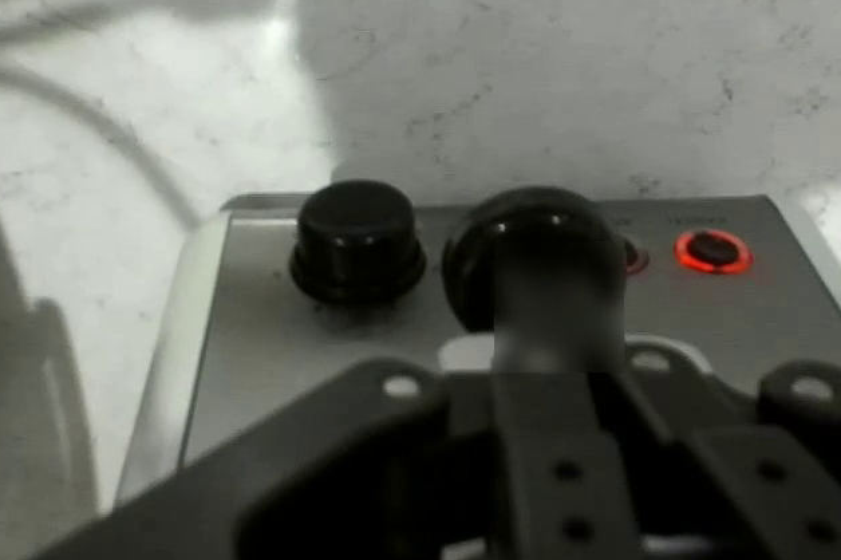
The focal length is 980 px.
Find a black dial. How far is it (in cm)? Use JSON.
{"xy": [360, 243], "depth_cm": 20.1}
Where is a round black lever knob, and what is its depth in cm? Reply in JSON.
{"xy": [481, 255], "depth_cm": 17.4}
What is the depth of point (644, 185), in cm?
26.2
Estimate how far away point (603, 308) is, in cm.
14.6
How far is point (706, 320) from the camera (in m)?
0.201
